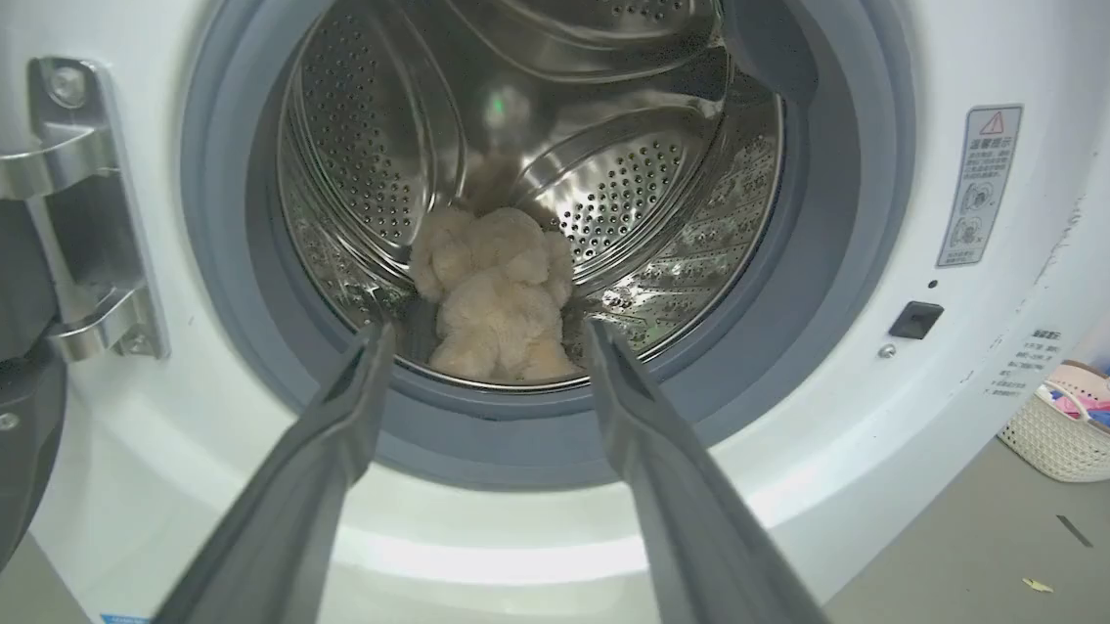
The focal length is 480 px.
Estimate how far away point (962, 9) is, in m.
0.174
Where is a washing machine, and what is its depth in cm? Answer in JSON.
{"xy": [815, 146], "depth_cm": 23.4}
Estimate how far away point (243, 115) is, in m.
0.188
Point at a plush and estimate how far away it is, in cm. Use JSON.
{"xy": [489, 266], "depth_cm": 52.1}
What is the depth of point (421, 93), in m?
0.535
